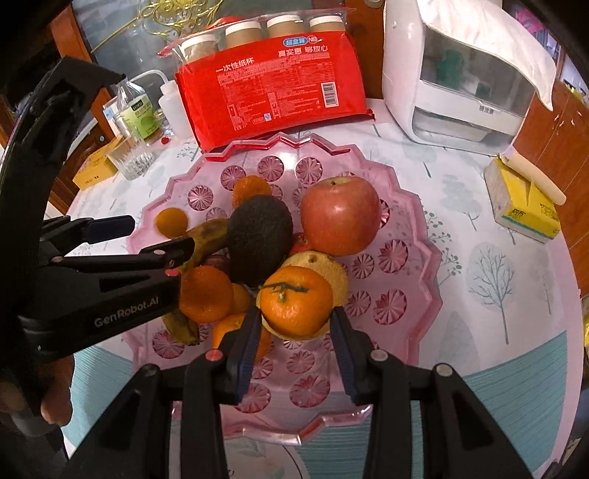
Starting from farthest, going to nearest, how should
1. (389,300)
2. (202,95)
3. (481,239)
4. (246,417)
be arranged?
1. (202,95)
2. (481,239)
3. (389,300)
4. (246,417)

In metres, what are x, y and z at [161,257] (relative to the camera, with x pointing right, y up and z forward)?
(-0.075, -0.002, 0.110)

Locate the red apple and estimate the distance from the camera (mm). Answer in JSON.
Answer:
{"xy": [341, 216], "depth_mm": 156}

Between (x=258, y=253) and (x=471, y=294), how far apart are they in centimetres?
22.6

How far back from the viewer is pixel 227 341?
9.0cm

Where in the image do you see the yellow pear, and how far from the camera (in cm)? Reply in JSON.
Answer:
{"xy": [331, 265], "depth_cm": 15.9}

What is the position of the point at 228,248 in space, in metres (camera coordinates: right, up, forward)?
(-0.060, 0.005, 0.196)

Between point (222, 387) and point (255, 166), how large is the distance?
0.223m

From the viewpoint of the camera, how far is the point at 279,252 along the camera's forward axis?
18.3cm

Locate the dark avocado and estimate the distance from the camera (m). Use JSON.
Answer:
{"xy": [257, 240], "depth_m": 0.175}

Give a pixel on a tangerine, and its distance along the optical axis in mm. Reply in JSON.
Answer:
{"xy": [296, 302], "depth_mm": 105}

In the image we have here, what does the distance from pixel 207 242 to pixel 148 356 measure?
117 mm

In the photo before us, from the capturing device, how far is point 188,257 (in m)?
0.155

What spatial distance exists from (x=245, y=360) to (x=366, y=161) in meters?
0.193

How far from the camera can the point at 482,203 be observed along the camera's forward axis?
9.22 inches

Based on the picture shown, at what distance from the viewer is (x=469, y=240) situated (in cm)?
21.4

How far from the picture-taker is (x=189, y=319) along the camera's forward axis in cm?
16.1

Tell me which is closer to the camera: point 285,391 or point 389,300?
point 285,391

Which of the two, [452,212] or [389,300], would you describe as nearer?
[389,300]

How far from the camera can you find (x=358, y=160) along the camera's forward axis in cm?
19.9

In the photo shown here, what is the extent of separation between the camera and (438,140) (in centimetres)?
28.3
